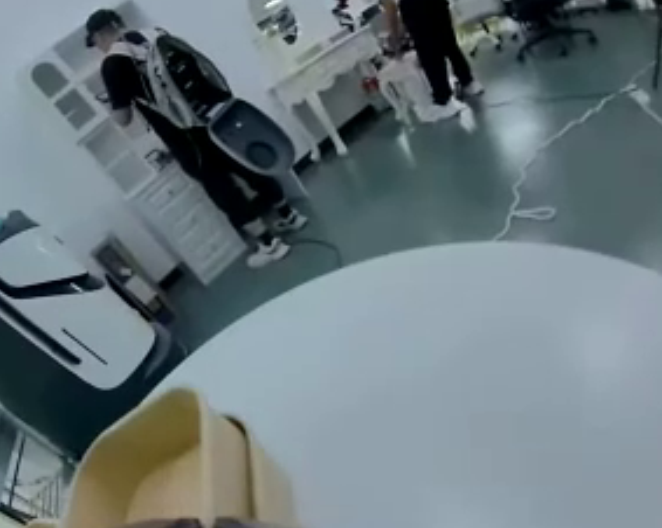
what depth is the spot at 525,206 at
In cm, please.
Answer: It's about 142.1 cm away.
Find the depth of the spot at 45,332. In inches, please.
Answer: I'd estimate 40.1 in.
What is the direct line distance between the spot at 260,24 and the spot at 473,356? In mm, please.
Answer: My estimate is 3347 mm.
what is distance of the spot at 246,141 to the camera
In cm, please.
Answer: 184.4 cm.
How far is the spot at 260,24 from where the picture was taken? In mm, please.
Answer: About 2778 mm.
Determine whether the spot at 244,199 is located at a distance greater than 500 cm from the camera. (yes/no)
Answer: No.
